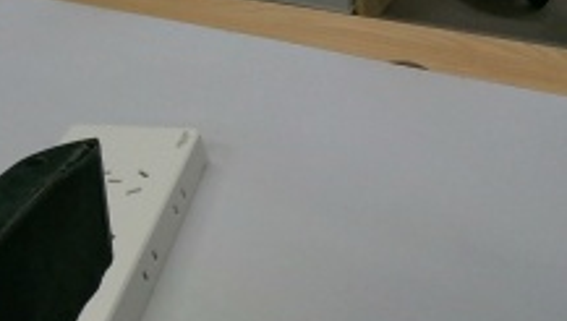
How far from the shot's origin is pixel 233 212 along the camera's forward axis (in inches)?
12.72

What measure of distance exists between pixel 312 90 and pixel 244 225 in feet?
0.44

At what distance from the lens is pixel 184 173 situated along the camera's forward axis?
0.32 metres

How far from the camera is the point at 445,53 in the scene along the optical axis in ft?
1.51

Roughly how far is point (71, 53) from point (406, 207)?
0.32 meters

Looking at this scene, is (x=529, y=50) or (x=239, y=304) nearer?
(x=239, y=304)

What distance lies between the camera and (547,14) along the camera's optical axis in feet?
5.39

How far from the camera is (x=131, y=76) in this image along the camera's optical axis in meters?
0.45

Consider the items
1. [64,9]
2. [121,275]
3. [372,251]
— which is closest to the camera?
[121,275]

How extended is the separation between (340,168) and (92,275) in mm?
258

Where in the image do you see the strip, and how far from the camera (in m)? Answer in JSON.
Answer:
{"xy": [134, 241], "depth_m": 0.281}

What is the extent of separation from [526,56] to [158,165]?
306 mm

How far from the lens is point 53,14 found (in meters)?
0.55

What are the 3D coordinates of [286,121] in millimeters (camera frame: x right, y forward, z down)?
(2, 381, -27)

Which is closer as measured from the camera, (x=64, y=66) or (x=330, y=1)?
(x=64, y=66)

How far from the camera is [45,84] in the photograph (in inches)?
17.71

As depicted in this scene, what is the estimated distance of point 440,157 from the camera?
0.34m

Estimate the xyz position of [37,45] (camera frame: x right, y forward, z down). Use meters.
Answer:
(-0.214, 0.503, -0.101)
